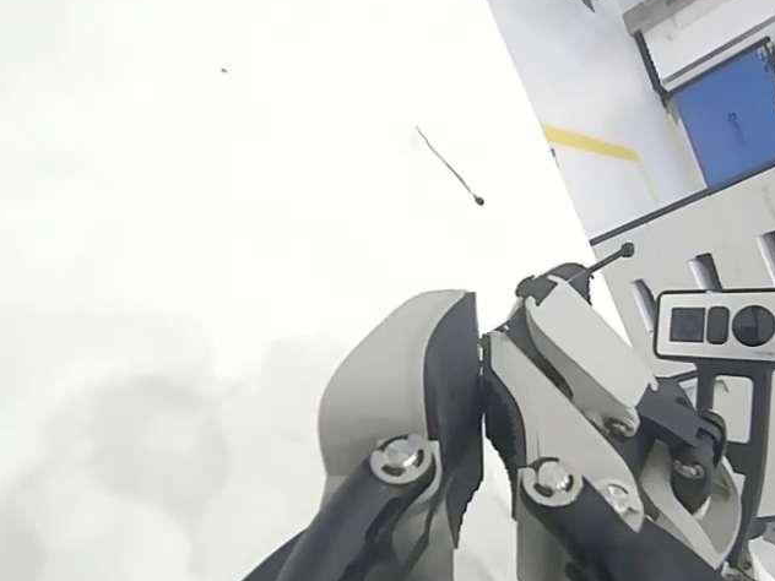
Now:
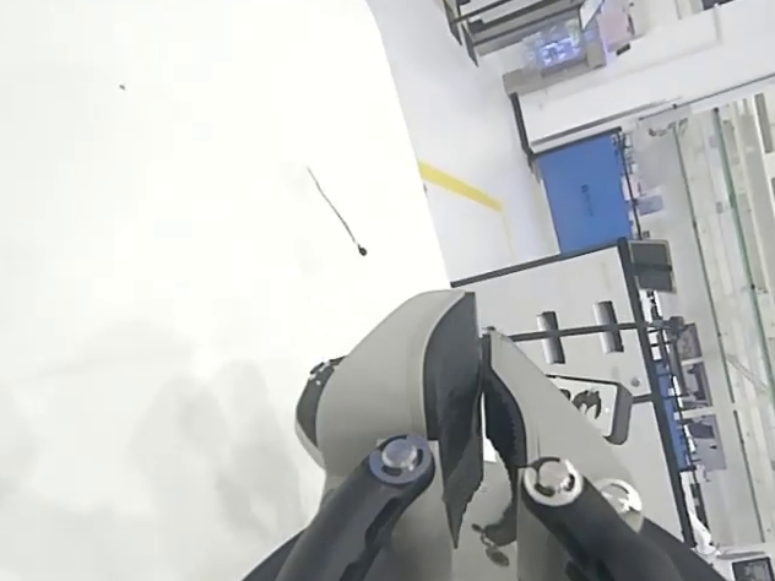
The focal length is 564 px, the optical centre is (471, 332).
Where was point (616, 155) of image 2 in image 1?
[766, 71]
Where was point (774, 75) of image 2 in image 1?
out of view
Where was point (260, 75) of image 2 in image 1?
[347, 38]
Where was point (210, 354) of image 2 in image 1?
[324, 329]
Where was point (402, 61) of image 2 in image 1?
[517, 23]
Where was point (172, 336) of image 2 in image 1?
[282, 313]
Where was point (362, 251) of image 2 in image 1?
[479, 201]
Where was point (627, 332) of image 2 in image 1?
out of view
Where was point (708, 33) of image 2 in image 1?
out of view
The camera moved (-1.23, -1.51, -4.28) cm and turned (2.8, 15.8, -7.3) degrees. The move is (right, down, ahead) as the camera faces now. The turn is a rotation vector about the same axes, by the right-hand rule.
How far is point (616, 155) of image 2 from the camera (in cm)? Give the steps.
Match in image 1: (766, 71)
Lens distortion: small
With the camera's turn undone = (766, 71) rotated by (-2.8, -15.8, 7.3) degrees = (610, 153)
Shift in x = 610 - 616 = -6 px, too small to triangulate
Estimated depth ≈ 396.9 cm
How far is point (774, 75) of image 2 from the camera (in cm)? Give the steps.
Match in image 1: out of view, so can't triangulate
Estimated depth ≈ 277.8 cm
